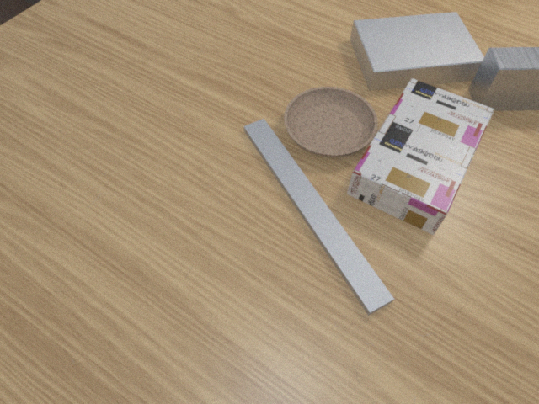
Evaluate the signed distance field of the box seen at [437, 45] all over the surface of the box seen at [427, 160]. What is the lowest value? 0.7 inches
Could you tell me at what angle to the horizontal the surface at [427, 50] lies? 0 deg
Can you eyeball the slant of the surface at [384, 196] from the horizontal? 90 deg
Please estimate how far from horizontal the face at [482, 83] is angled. 90 deg
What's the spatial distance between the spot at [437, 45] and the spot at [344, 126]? 4.5 inches
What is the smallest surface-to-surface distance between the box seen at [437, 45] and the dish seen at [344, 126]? 0.9 inches
